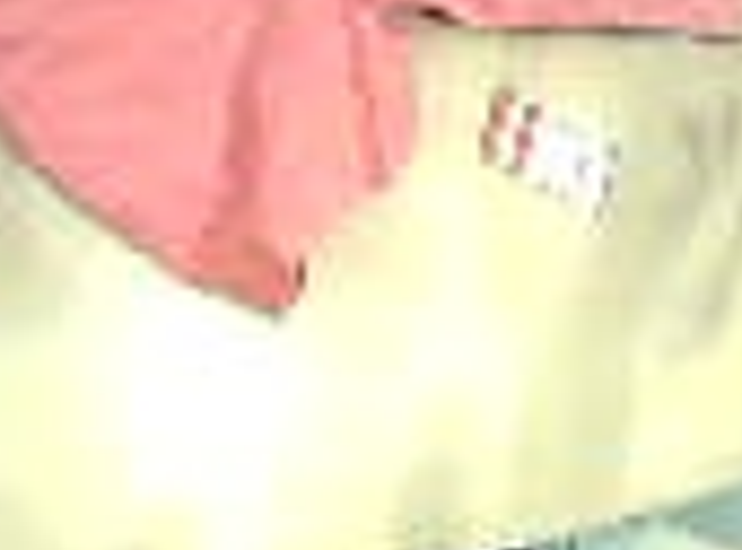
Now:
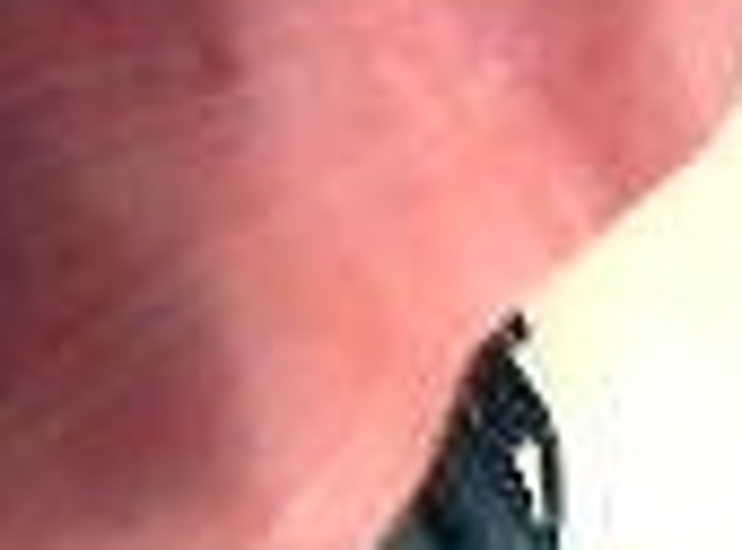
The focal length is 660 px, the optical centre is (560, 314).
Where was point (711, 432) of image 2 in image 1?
[369, 322]
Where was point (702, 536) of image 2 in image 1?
[361, 365]
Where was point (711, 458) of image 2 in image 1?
[368, 333]
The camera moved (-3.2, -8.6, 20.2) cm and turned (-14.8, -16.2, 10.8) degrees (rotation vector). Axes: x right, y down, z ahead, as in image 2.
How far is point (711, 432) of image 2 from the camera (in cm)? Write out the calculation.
Same point in image 1: (369, 322)
Lens distortion: small
With the camera's turn undone = (369, 322) rotated by (14.8, 16.2, -10.8) degrees = (547, 169)
Disparity in y = 169 − 432 = -263 px
Pixels from centre = 169 − 314 = -145 px
Depth = (focal length × move down − pixels from centre × move ahead) / disparity = (660 × (-8.6) − (-145) × 20.2) / (-263) = (-5676 − (-2929)) / (-263) = -2747 / (-263) = 10.4 cm
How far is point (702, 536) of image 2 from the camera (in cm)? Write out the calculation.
Same point in image 1: (361, 365)
Lens distortion: too large to triangulate
Depth ≈ 11.0 cm
